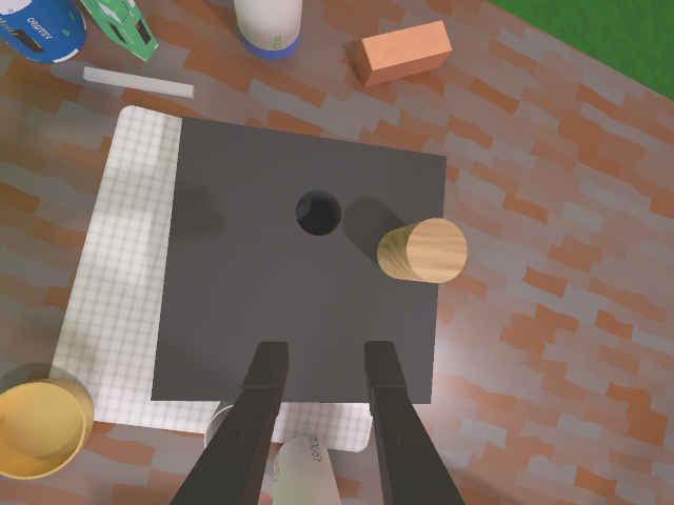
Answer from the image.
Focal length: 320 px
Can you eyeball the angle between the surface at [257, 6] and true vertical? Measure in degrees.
approximately 0°
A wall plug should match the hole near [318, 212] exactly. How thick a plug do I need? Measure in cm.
approximately 3.6 centimeters
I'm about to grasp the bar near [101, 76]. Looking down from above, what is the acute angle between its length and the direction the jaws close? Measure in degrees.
approximately 5°
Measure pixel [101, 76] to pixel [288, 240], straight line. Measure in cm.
approximately 24.0 centimeters
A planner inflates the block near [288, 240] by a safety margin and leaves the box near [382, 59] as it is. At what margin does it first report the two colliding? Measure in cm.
approximately 9.3 centimeters
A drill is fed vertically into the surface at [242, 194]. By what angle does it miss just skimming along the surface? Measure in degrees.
approximately 90°
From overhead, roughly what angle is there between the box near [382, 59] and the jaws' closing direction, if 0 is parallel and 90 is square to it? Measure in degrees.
approximately 19°
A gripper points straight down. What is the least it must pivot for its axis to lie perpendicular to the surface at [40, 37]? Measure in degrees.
approximately 90°
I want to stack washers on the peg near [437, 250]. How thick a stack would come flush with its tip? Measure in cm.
approximately 6.2 centimeters
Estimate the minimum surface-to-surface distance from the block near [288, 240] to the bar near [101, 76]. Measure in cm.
approximately 5.4 centimeters
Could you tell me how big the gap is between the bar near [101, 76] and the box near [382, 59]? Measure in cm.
approximately 16.7 centimeters
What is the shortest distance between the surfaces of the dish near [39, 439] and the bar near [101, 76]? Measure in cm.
approximately 26.7 centimeters
